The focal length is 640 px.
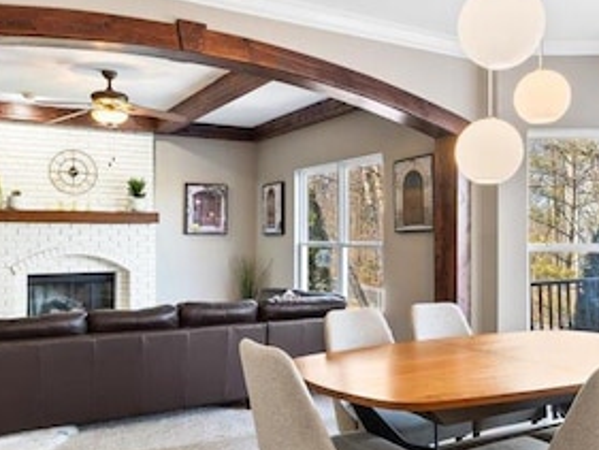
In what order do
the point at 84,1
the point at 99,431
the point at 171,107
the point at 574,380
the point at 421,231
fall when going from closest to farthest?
the point at 574,380 → the point at 84,1 → the point at 99,431 → the point at 421,231 → the point at 171,107

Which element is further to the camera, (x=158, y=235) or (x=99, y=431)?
(x=158, y=235)

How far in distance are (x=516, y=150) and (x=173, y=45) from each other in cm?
198

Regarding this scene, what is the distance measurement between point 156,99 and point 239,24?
3017mm

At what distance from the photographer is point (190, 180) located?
8069mm

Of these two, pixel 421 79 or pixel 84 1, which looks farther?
pixel 421 79

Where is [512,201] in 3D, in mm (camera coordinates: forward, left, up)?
(4739, -1604, 174)

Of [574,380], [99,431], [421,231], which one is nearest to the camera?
[574,380]

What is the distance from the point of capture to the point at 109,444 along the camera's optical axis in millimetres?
3920

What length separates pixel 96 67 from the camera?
5477 millimetres

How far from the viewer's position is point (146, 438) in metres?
4.04

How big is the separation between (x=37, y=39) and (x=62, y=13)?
0.19 m

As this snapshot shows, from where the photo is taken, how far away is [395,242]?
589 cm

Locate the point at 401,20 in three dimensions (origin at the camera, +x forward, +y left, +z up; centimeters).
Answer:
(428, -69, 137)

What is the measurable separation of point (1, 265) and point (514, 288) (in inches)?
200

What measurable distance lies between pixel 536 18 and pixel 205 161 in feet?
20.7

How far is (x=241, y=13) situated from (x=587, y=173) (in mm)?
2837

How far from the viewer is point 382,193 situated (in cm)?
609

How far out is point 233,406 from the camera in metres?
4.73

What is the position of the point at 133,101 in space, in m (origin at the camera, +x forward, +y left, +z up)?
(6.79, 1.72, 1.29)

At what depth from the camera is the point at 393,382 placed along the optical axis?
7.27ft

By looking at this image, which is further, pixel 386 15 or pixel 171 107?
pixel 171 107

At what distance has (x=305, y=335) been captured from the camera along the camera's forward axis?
15.8 ft
